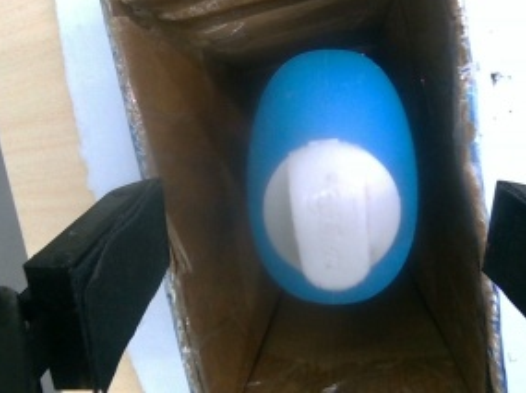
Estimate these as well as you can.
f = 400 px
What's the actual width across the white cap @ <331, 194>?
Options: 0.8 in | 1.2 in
1.2 in
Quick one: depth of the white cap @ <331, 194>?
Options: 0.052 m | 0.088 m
0.088 m
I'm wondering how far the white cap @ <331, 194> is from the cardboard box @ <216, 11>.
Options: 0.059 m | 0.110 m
0.110 m
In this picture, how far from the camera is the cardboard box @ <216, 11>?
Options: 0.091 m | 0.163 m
0.163 m
